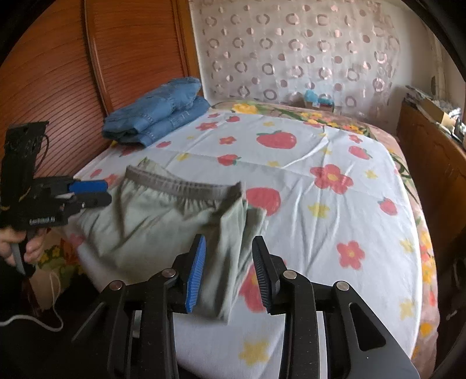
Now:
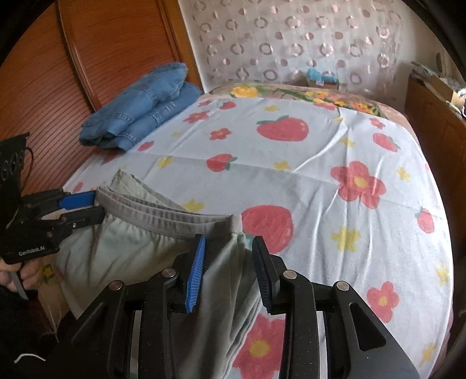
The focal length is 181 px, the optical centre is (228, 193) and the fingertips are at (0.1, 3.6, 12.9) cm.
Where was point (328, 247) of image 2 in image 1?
[305, 214]
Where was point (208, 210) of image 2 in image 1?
[221, 184]
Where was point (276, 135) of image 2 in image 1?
[271, 143]
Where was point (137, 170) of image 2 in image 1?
[159, 161]
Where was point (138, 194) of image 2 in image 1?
[163, 176]
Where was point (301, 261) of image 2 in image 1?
[286, 220]
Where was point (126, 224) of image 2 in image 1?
[158, 192]
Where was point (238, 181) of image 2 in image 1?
[241, 172]
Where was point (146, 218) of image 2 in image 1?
[174, 187]
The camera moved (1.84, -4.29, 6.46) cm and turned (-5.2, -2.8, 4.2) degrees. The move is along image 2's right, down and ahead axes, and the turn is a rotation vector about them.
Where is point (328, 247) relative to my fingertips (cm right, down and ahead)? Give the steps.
Same point in image 1: (305, 214)
Lens distortion: too large to triangulate
Depth by eye ≈ 12.2 cm
Right of the camera ≈ 7.9 cm
Down from the camera ≈ 4.3 cm
Offset = (right, down, depth) - fingertips = (7.9, 4.3, 12.2) - (0.1, 3.6, 12.9) = (7.8, 0.7, -0.7) cm
Between the fingers? no
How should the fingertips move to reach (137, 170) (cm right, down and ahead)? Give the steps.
Same point in image 1: (159, 161)
Lens distortion: too large to triangulate
Depth by eye ≈ 24.7 cm
Right of the camera ≈ -13.7 cm
Down from the camera ≈ -3.5 cm
Offset = (right, down, depth) - fingertips = (-13.7, -3.5, 24.7) - (0.1, 3.6, 12.9) = (-13.8, -7.1, 11.8) cm
Between the fingers? no
